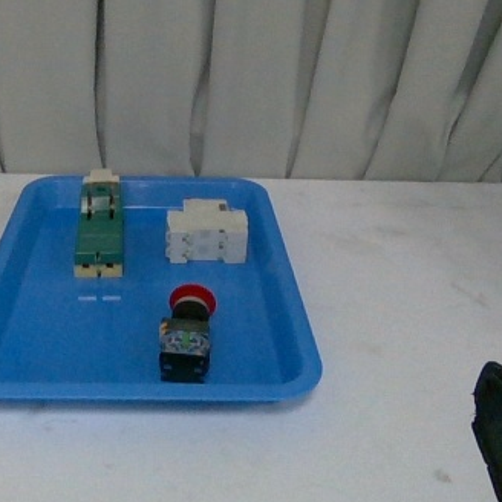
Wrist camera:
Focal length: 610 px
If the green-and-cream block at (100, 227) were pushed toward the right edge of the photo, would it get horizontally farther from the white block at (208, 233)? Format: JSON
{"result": "no"}
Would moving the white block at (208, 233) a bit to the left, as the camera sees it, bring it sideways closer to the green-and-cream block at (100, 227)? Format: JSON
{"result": "yes"}
